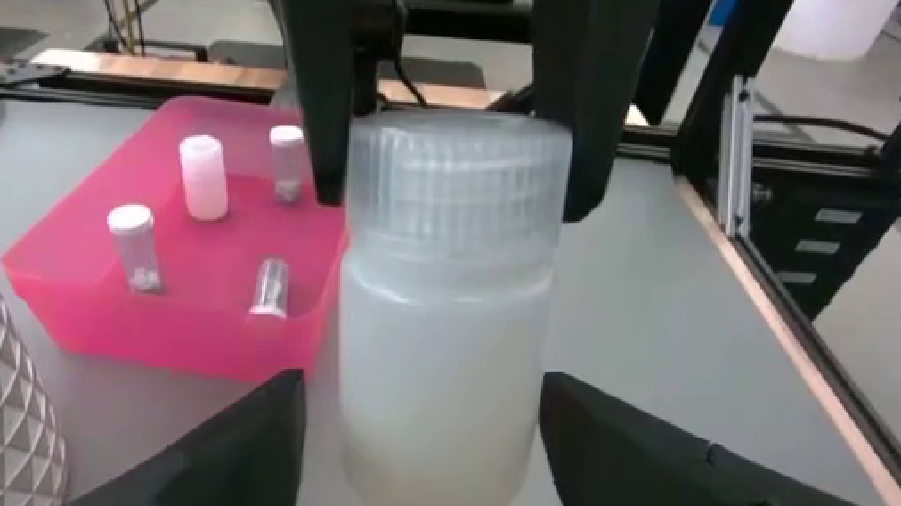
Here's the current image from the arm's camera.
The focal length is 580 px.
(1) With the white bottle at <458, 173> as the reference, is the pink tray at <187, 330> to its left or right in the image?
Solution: Left
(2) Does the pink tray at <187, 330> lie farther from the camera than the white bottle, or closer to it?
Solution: Farther
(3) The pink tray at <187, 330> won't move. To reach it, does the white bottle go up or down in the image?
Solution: Down
